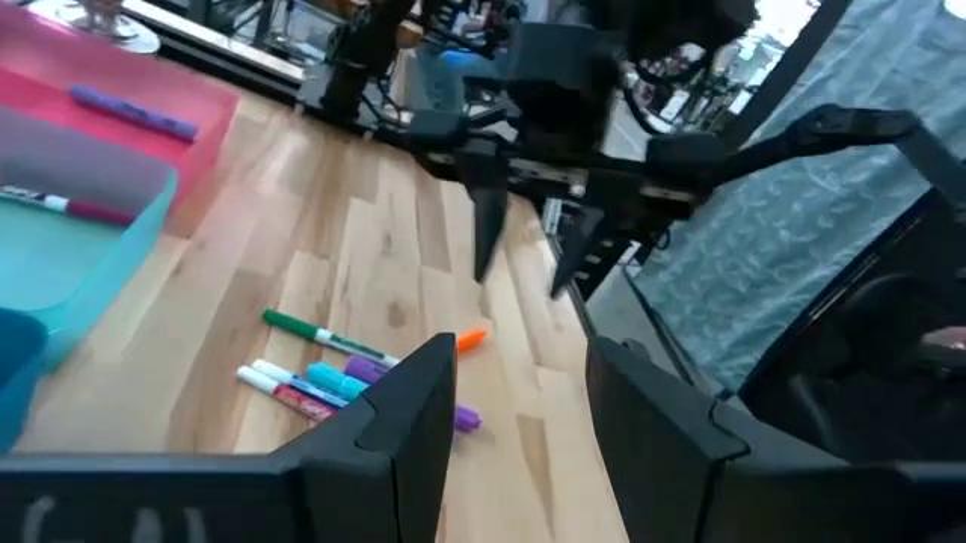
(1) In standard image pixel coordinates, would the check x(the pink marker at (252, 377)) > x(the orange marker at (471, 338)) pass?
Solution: no
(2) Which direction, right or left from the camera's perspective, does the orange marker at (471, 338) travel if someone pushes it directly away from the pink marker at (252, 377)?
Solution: right
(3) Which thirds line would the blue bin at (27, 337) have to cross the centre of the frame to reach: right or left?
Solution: right
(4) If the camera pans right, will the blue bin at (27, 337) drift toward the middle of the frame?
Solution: no
